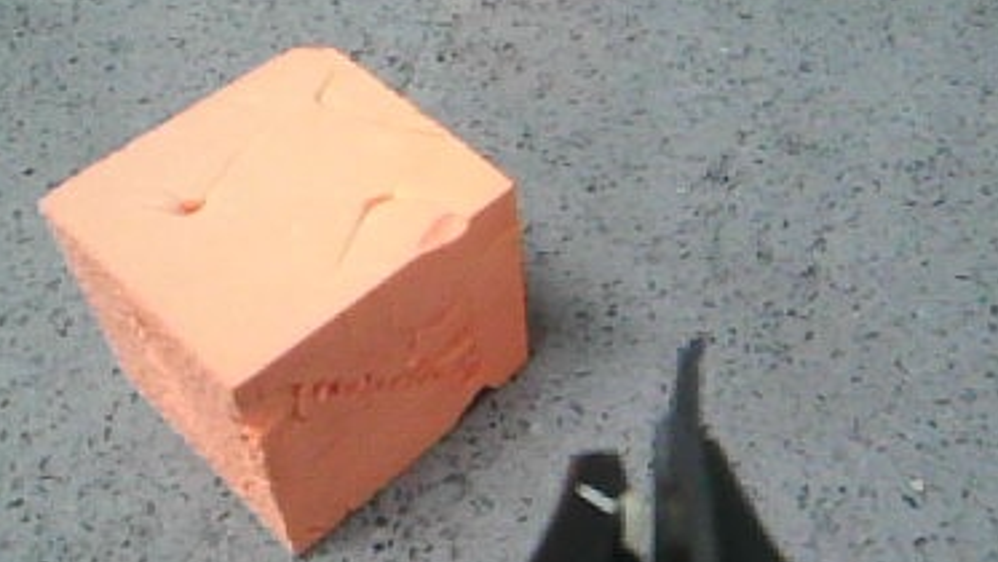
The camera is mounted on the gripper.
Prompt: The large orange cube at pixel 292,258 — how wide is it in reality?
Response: roughly 8.2cm

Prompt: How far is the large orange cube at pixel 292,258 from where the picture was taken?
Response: roughly 23.1cm

